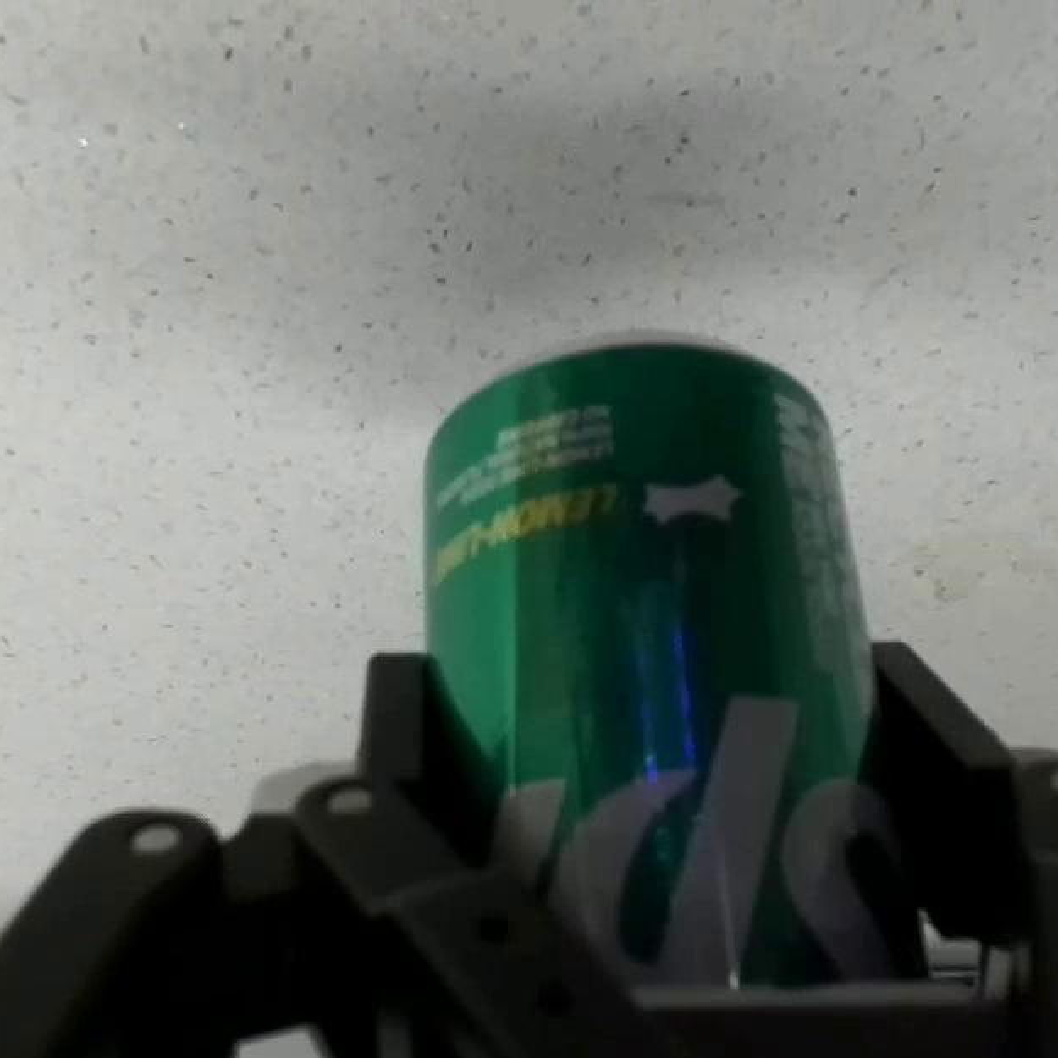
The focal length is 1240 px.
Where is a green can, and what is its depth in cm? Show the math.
Position in the image: (650, 652)
Edge pixels: (449, 709), (866, 637)
Span in the image = √((866 - 449)² + (709 - 637)²) = 423 px
Real span ≈ 5.0 cm
Depth = focal length · real span / span in the image = 1240 · 5.0 / 423 = 14.7 cm
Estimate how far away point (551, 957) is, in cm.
8.9
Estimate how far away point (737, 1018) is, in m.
0.094
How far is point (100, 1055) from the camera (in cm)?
9.5
